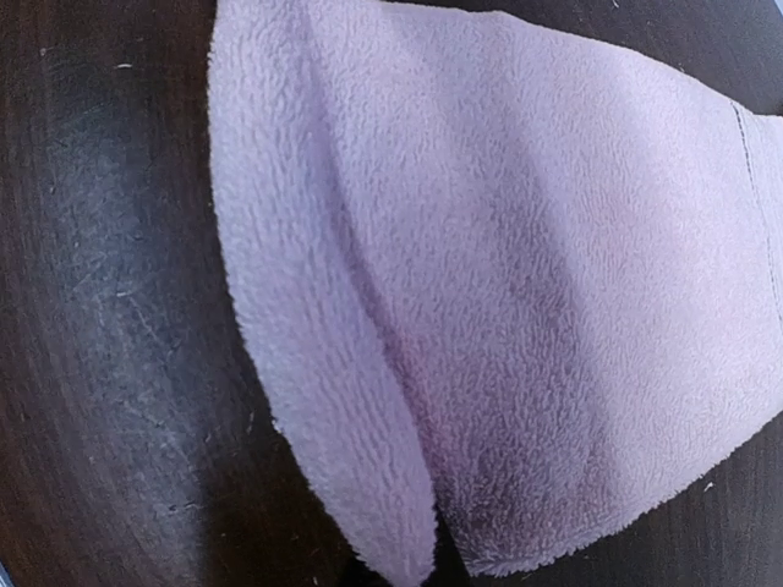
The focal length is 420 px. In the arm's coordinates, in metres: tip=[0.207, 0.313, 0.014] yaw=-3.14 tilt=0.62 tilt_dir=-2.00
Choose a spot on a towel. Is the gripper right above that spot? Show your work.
Towel: at (502, 229)
Going straight down, the gripper lands at: (402, 511)
Gap right in the picture ≈ 0.026 m
Gap up in the picture ≈ 0.071 m
Picture right, in the arm's axes = (cos(yaw), sin(yaw)) = (cos(-3.14), sin(-3.14)) = (-1.000, -0.002)
Picture up, in the arm's axes = (-sin(yaw), cos(yaw)) = (0.002, -1.000)
Move = gap right · picture right + gap up · picture up = 0.026 · (-1.000, -0.002) + 0.071 · (0.002, -1.000) = (-0.026, -0.071) m
Target = tip + move = (0.207, 0.313) + (-0.026, -0.071) = (0.181, 0.242) m
Length of the move = √((-0.026)² + (-0.071)²) = 0.076 m
Lined up (within 0.02 m)? 0.076 ≥ 0.02, so no
